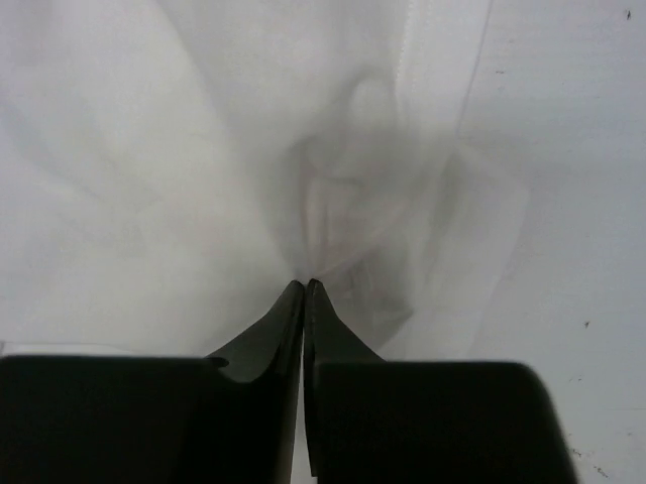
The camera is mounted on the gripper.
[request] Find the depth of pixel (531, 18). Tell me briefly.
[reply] 5.0 inches from the camera.
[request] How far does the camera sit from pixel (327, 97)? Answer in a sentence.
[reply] It's roughly 5.3 inches from the lens.
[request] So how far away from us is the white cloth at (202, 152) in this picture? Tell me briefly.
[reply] Roughly 5.6 inches.
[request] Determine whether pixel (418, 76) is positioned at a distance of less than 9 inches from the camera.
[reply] yes
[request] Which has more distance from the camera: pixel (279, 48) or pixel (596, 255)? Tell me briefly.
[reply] Pixel (596, 255), by depth.
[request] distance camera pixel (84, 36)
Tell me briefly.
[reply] 5.1 inches.
